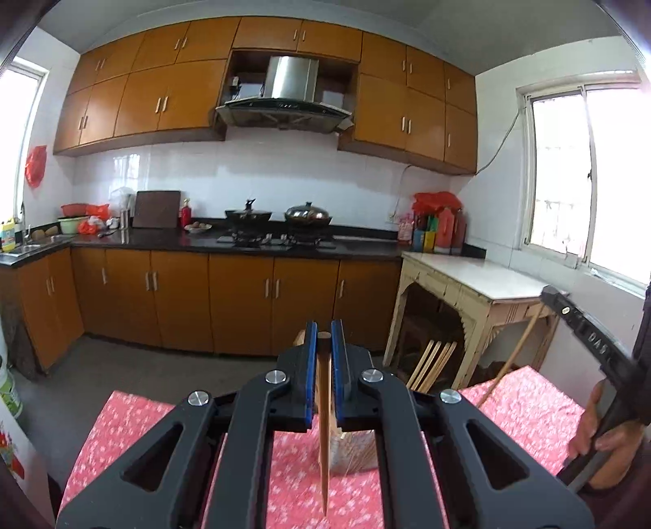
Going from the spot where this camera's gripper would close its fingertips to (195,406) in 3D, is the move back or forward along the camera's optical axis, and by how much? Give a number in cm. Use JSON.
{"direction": "back", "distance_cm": 6.8}

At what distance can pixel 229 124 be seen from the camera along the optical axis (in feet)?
5.172

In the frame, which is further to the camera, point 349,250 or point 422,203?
point 422,203

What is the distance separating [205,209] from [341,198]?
1.078 meters

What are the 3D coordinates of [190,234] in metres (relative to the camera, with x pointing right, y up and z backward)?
(-0.918, 0.204, -1.531)

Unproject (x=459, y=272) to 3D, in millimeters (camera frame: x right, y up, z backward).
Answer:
(657, -39, -1107)

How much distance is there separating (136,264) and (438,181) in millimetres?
2486

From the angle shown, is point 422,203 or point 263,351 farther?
point 422,203

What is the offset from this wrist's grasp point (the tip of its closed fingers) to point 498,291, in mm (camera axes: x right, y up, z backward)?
(699, -73, -708)

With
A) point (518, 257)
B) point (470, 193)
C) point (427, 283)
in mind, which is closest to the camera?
point (427, 283)

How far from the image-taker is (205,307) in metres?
1.367

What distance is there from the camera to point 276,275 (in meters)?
1.407

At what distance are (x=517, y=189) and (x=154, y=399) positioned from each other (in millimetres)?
2621

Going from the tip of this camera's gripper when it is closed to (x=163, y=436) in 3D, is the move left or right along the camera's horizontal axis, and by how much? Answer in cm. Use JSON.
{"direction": "left", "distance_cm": 4.6}

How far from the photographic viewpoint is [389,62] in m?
1.372

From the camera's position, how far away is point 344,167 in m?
1.895

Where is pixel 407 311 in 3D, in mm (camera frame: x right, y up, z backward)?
(535, -303, -1558)

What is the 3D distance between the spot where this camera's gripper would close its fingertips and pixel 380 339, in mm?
1683

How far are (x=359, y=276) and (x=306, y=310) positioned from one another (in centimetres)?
37.6

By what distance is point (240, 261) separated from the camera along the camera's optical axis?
4.407 feet

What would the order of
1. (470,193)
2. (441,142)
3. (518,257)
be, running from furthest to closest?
(470,193) > (441,142) > (518,257)

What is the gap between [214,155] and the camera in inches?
65.38

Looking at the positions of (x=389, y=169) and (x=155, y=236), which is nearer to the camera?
(x=155, y=236)

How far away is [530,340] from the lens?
1.201m

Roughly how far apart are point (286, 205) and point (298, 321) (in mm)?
886

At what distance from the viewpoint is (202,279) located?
1.320 metres

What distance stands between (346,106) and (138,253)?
1.749 m
